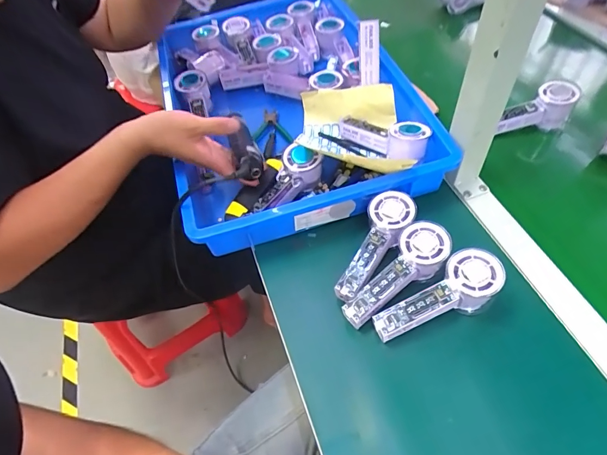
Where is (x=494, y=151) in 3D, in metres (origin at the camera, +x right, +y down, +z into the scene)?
(0.403, -0.162, 0.834)

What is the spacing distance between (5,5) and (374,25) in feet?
1.727

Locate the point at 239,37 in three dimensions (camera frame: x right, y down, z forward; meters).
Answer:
(-0.132, -0.394, 0.819)

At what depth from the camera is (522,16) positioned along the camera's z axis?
38.2 centimetres

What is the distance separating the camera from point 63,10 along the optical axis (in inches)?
26.21

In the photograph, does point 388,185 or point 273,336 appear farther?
point 273,336

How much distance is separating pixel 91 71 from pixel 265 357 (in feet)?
3.022

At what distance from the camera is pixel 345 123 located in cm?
62.5

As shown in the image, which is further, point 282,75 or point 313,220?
point 282,75

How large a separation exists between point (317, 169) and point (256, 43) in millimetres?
353

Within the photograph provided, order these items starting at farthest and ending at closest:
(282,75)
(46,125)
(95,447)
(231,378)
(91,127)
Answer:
(231,378) > (282,75) > (91,127) > (46,125) > (95,447)

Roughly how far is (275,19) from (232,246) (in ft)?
1.819

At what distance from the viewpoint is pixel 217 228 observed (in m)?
0.480

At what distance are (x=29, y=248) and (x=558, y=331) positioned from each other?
25.54 inches

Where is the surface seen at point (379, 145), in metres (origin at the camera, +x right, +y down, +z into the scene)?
(0.117, -0.126, 0.604)

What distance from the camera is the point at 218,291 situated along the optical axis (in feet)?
2.813

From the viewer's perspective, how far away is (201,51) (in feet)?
2.711

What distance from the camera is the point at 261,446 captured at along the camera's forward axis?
1.829ft

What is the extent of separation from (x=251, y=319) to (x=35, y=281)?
0.791 m

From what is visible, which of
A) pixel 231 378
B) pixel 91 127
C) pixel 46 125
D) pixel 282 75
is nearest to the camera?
pixel 46 125

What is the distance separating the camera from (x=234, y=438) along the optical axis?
1.867ft

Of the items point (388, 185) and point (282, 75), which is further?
point (282, 75)

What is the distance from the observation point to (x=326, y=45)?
0.798 meters
